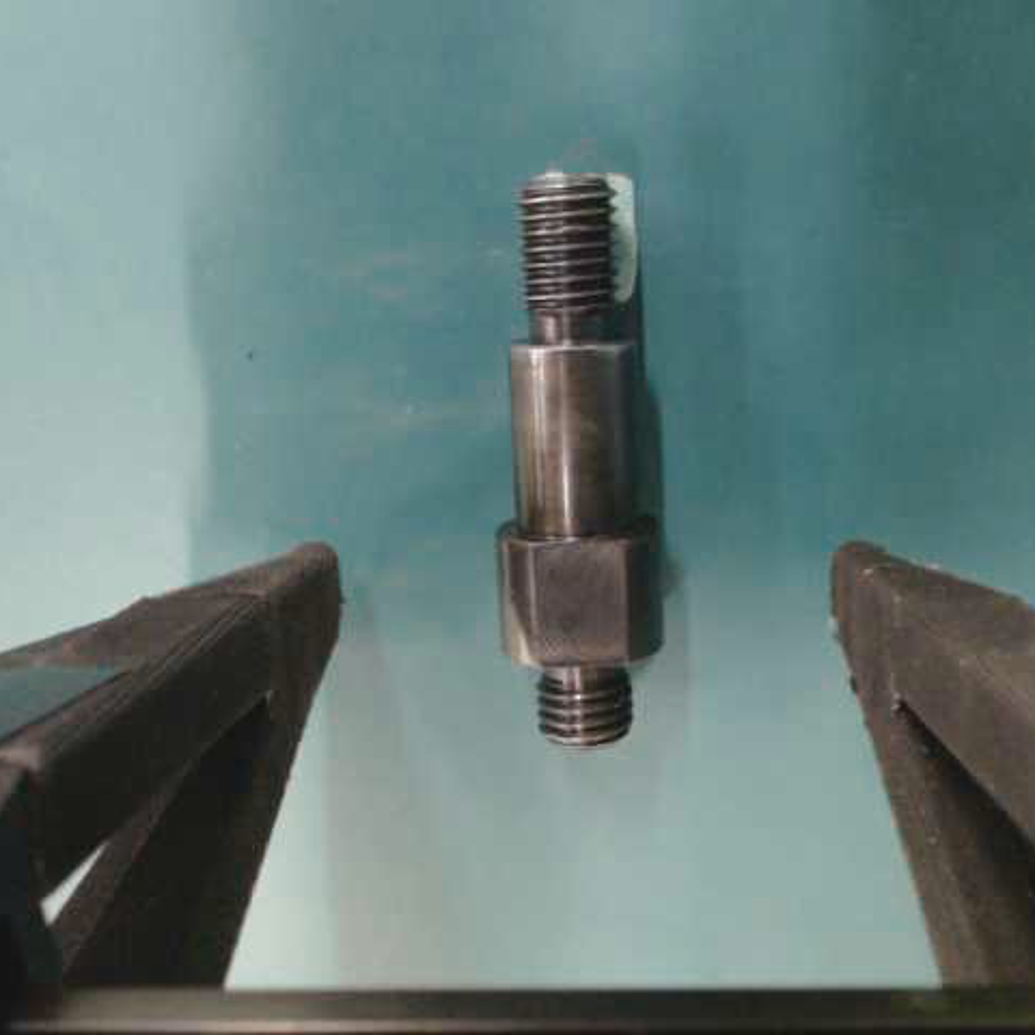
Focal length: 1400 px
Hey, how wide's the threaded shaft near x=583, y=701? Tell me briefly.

Around 0.01m, I'd say.

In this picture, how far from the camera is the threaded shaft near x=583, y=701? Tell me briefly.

0.17m, roughly.

